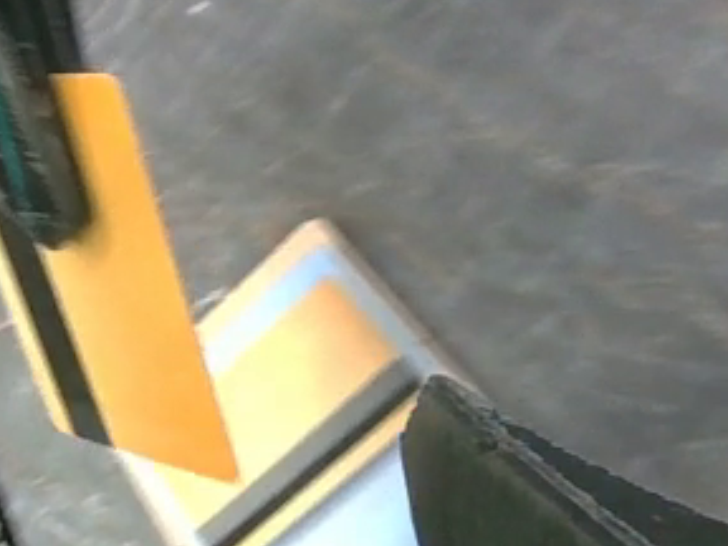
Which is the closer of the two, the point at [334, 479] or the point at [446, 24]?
The point at [334, 479] is closest.
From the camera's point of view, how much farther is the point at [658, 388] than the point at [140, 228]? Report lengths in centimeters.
The point at [658, 388] is farther by 13.4 centimeters.
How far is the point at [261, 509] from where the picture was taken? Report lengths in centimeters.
Roughly 33.9 centimeters from the viewpoint.
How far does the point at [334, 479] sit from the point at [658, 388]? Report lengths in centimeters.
That's roughly 9.4 centimeters.
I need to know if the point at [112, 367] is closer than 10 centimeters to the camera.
No
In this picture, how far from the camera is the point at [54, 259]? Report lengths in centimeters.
20.4 centimeters, roughly.
